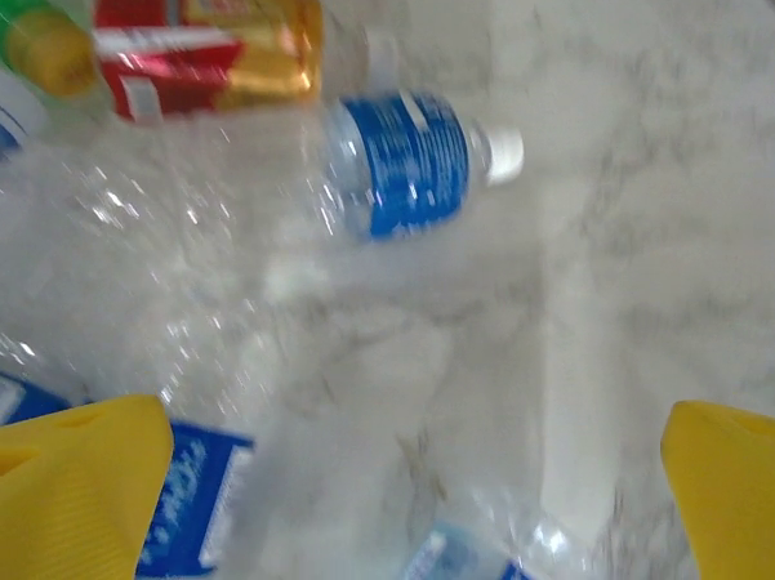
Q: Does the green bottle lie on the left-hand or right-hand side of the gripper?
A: Left.
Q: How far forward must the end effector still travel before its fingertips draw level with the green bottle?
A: 0.145m.
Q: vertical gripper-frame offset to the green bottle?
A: Up by 0.051m.
